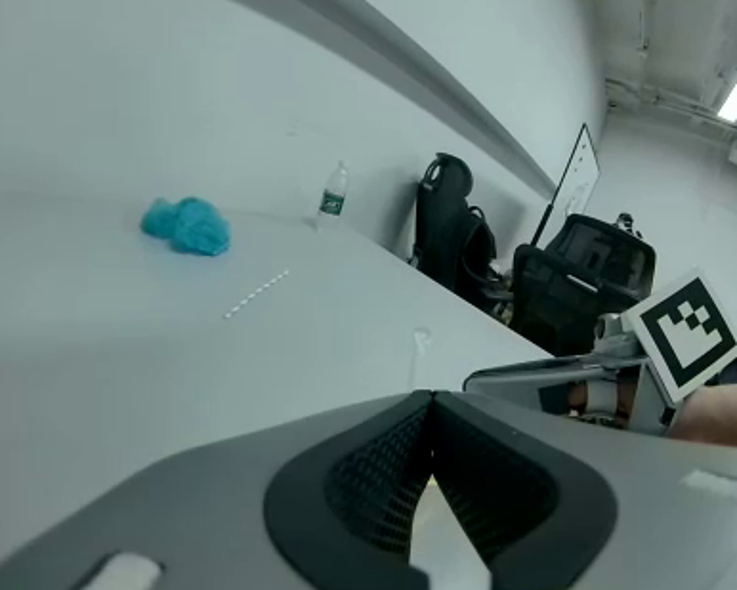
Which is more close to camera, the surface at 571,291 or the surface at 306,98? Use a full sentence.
Comparing the surface at 571,291 and the surface at 306,98, the smaller distance from the camera belongs to the surface at 571,291.
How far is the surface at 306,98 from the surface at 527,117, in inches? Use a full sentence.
The distance separating the surface at 306,98 and the surface at 527,117 is roughly 61.1 in.
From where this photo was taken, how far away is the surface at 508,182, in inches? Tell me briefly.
The surface at 508,182 is at a depth of 82.5 in.
